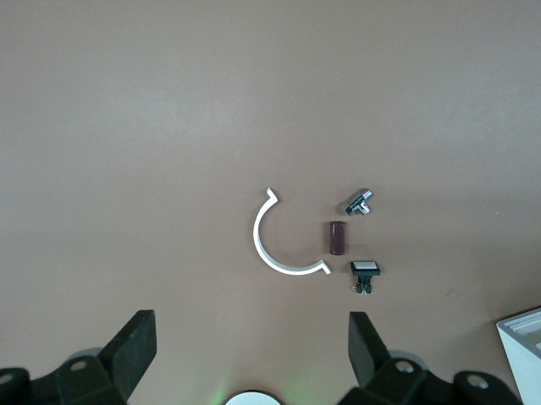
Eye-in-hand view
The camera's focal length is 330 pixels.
distance from camera to the point at (0,238)?

~677 millimetres

distance from camera to the point at (306,50)?

~583 millimetres

distance from camera to the point at (216,199)?

~637 millimetres

distance from camera to the point at (169,167)?

~632 millimetres

distance from camera to the point at (289,280)?

~655 millimetres

distance from camera to the point at (267,367)?

~690 millimetres

What depth does the camera see the point at (455,94) at?

~580 millimetres

